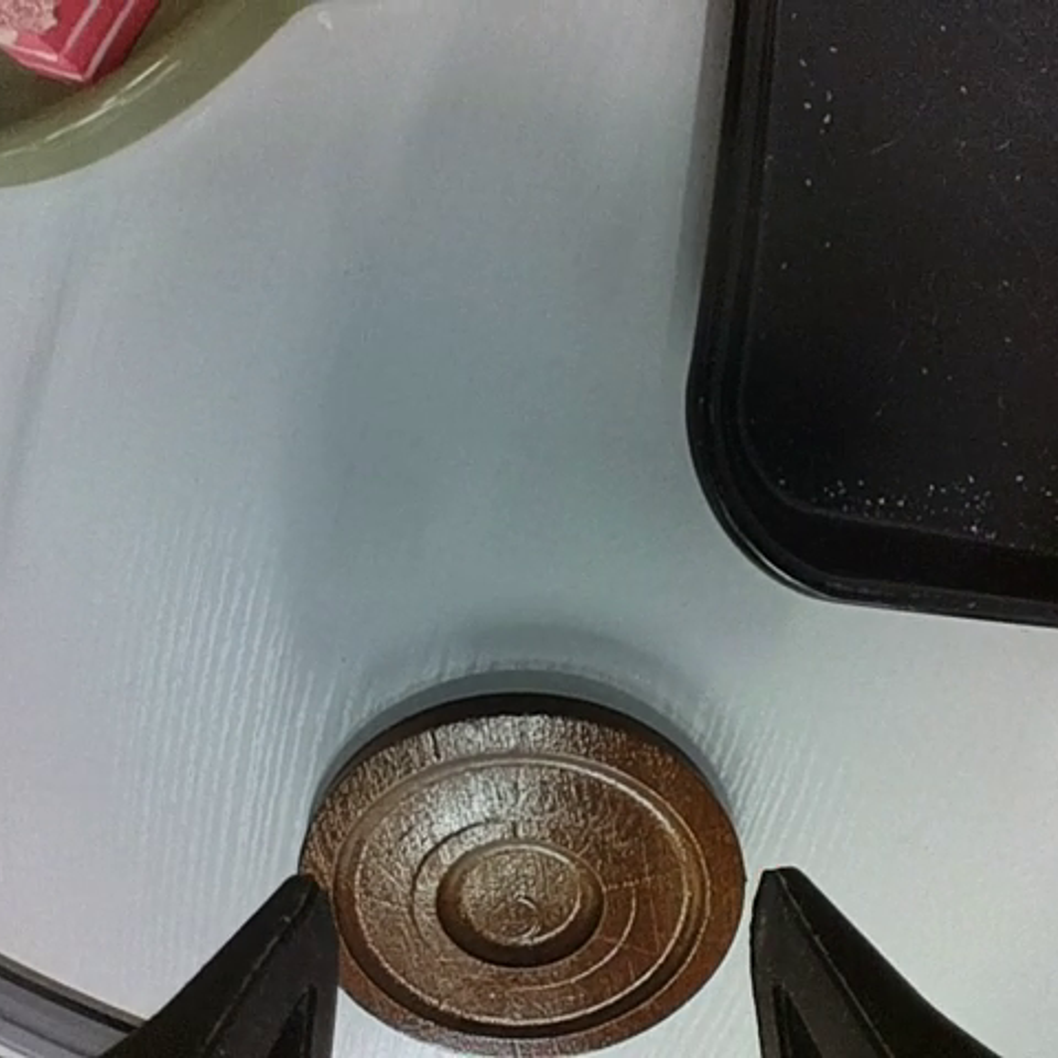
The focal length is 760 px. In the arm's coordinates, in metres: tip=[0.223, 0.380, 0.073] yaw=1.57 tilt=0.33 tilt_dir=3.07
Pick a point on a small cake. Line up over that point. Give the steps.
Small cake: at (76, 42)
Spot straight below the gripper: (536, 730)
Gap right in the image ≈ -0.097 m
Gap up in the image ≈ 0.156 m
Image right, in the arm's axes = (cos(yaw), sin(yaw)) = (cos(1.57), sin(1.57)) = (0.001, 1.000)
Image up, in the arm's axes = (-sin(yaw), cos(yaw)) = (-1.000, 0.001)
Move = gap right × image right + gap up × image up = -0.097 × (0.001, 1.000) + 0.156 × (-1.000, 0.001) = (-0.156, -0.097) m
New position = tip + move = (0.223, 0.380) + (-0.156, -0.097) = (0.067, 0.283) m
Length of the move = √((-0.156)² + (-0.097)²) = 0.184 m
Already lined up (within 0.02 m)? 0.184 ≥ 0.02, so no
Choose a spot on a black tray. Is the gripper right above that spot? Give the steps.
Black tray: at (964, 362)
Spot straight below the gripper: (536, 730)
Gap right in the image ≈ 0.104 m
Gap up in the image ≈ 0.081 m
Image right, in the arm's axes = (cos(yaw), sin(yaw)) = (cos(1.57), sin(1.57)) = (0.001, 1.000)
Image up, in the arm's axes = (-sin(yaw), cos(yaw)) = (-1.000, 0.001)
Move = gap right × image right + gap up × image up = 0.104 × (0.001, 1.000) + 0.081 × (-1.000, 0.001) = (-0.081, 0.104) m
New position = tip + move = (0.223, 0.380) + (-0.081, 0.104) = (0.142, 0.484) m
Length of the move = √((-0.081)² + 0.104²) = 0.132 m
Lined up (within 0.02 m)? 0.132 ≥ 0.02, so no
